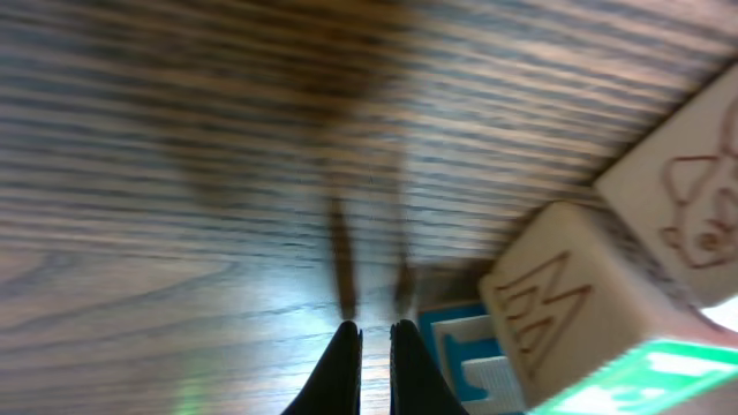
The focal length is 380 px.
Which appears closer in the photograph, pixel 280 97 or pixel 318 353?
pixel 280 97

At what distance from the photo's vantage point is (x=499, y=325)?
8.0 cm

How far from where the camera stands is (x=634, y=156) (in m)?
0.065

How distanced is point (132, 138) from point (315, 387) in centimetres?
4.9

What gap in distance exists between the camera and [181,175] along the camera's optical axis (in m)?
0.062

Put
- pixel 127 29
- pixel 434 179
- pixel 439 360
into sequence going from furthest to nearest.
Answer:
pixel 439 360
pixel 434 179
pixel 127 29

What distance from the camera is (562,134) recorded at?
64mm

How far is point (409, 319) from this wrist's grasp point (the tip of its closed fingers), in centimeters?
1.3

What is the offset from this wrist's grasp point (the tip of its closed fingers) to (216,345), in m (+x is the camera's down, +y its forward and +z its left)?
(0.003, 0.004, 0.040)

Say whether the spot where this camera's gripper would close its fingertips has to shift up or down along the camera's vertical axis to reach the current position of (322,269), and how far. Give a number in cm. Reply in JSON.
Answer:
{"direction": "up", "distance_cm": 2.0}

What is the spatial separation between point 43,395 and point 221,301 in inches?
2.95

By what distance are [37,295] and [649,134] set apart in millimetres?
125

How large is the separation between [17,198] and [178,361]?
61 mm

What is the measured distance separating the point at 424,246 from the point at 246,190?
0.125ft

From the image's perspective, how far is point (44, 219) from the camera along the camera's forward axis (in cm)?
6.5

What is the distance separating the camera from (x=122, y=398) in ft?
0.381

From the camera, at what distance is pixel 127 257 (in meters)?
0.074

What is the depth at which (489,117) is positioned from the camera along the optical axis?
60mm

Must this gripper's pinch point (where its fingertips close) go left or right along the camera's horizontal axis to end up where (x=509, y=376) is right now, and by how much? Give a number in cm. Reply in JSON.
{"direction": "right", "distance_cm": 3.1}

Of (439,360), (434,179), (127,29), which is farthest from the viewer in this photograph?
(439,360)

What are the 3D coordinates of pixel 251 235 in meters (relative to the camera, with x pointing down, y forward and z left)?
(0.005, 0.073, 0.023)

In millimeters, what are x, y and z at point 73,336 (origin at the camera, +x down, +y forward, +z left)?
(31, 91, 73)

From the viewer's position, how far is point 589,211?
0.239 feet

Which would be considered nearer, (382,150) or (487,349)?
(382,150)

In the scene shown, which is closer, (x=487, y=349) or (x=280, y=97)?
(x=280, y=97)

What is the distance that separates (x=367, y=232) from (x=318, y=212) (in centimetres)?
1.1

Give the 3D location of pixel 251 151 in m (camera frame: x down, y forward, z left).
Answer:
(-0.009, 0.060, 0.019)
